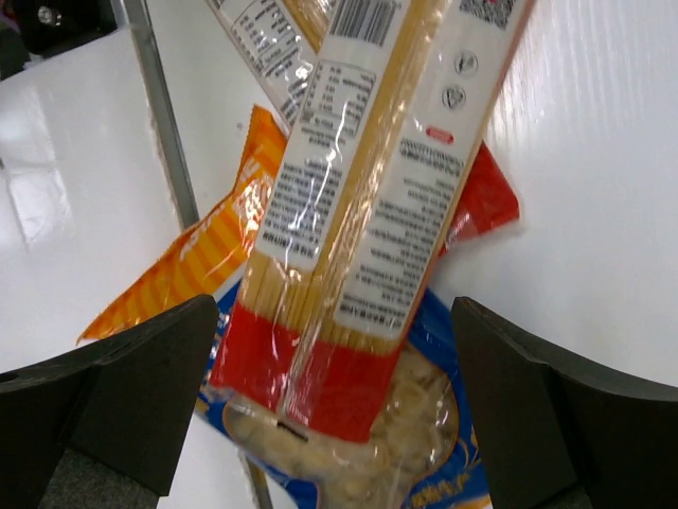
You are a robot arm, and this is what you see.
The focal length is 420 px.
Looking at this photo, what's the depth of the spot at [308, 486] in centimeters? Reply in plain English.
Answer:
That's 25.5 centimetres.
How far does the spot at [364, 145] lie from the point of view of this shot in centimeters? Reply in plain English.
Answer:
Around 18.7 centimetres.
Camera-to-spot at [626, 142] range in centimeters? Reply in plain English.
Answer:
Around 20.5 centimetres.
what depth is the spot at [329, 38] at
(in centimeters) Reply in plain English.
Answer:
Roughly 18.8 centimetres from the viewpoint.
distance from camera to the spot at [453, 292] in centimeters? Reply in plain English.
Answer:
24.2 centimetres, roughly.
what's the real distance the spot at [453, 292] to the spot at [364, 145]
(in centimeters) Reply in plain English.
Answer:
It's about 10.5 centimetres.
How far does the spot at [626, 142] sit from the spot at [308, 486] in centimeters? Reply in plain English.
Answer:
Close to 26.3 centimetres.
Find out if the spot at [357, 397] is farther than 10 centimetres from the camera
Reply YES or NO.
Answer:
YES
